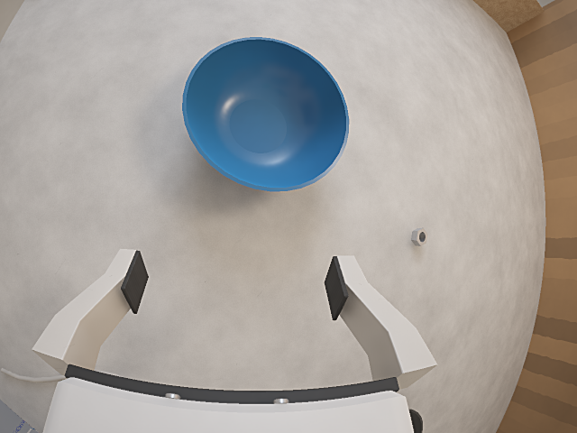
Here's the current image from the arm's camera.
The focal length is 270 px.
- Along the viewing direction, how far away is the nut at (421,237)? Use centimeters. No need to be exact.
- 31 centimeters
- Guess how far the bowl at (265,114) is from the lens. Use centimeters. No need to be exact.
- 25 centimeters
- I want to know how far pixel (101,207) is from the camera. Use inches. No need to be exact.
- 8 inches
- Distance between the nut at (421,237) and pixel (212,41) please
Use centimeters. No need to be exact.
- 33 centimeters
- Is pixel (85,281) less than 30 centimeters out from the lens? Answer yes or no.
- yes
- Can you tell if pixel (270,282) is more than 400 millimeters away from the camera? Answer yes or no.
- no
